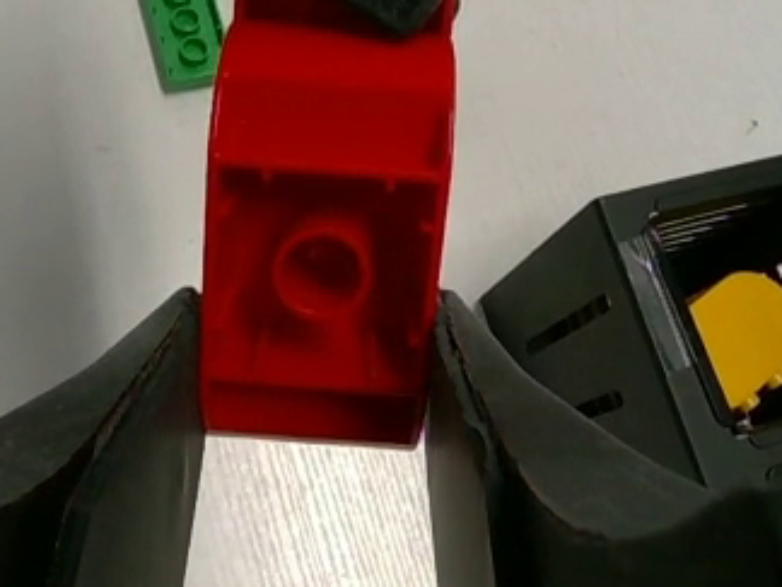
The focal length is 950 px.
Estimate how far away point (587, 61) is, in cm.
48.9
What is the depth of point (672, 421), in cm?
29.5
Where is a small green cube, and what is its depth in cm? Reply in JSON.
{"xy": [182, 18], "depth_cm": 44.6}
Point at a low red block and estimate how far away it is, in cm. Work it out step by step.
Position in the image: (334, 114)
Edges: (300, 434), (346, 12)
Size in pixels = sqrt((346 - 300)^2 + (434 - 12)^2) = 424 px
Physical size ≈ 6.0 cm
Distance = focal length * physical size / size in pixels = 950 * 6.0 / 424 = 13.4 cm
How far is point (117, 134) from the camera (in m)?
0.427
